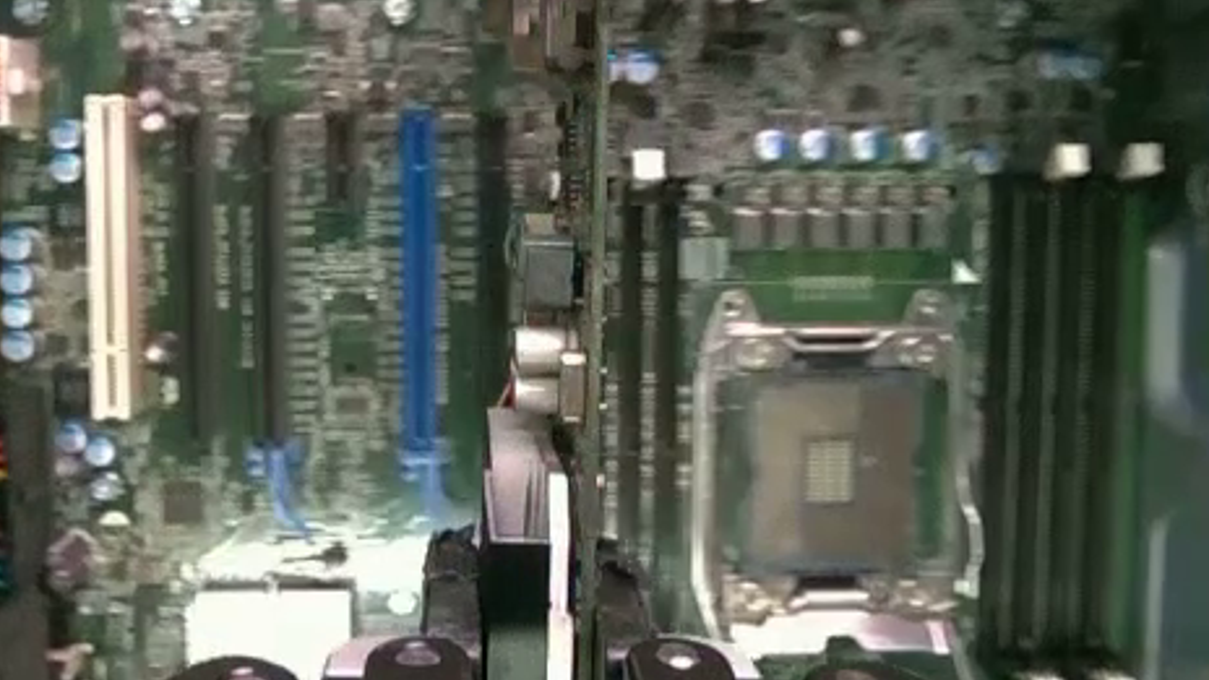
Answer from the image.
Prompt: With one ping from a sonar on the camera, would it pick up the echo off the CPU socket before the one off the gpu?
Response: No

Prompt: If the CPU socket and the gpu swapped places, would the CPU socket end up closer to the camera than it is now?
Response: Yes

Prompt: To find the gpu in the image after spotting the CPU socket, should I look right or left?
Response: Left

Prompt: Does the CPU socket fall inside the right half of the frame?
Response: Yes

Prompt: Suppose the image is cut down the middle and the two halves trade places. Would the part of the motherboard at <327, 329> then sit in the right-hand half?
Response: Yes

